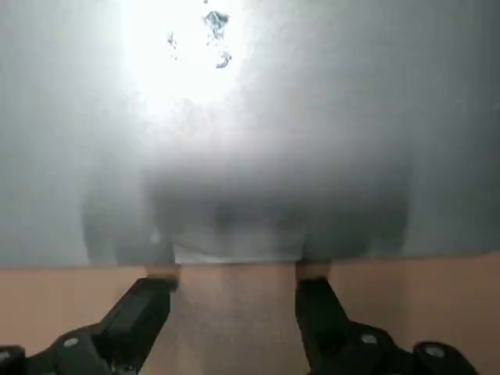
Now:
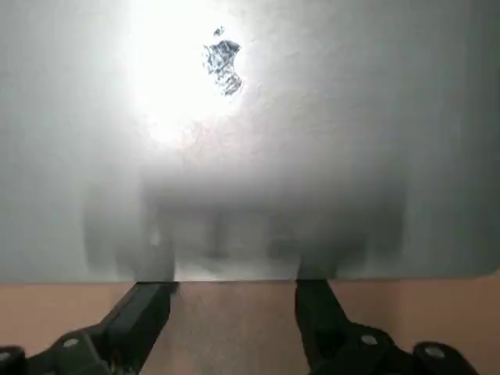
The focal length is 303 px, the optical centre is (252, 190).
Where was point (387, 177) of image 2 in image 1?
out of view
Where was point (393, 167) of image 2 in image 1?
out of view
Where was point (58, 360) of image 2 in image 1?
on the gripper
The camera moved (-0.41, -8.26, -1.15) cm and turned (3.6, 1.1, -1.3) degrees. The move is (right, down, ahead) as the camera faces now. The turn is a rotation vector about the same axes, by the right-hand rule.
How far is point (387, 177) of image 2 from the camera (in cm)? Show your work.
In image 1: out of view, so can't triangulate
Depth by eye ≈ 14.6 cm
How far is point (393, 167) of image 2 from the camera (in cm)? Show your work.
In image 1: out of view, so can't triangulate
Depth by eye ≈ 14.5 cm
